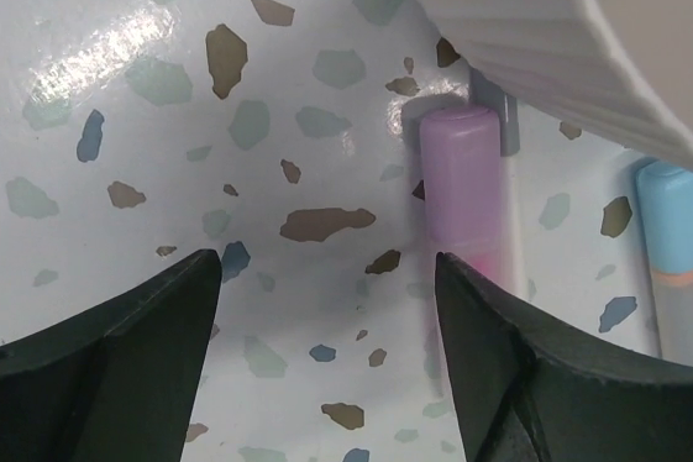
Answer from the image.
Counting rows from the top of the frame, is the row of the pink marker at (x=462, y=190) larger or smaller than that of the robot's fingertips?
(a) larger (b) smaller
(b) smaller
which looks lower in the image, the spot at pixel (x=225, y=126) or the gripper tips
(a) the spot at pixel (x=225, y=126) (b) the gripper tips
(b) the gripper tips
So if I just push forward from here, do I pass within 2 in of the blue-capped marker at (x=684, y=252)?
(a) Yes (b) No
(b) No
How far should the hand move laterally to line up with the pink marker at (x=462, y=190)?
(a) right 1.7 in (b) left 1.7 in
(a) right 1.7 in
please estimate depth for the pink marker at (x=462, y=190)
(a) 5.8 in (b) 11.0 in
(a) 5.8 in
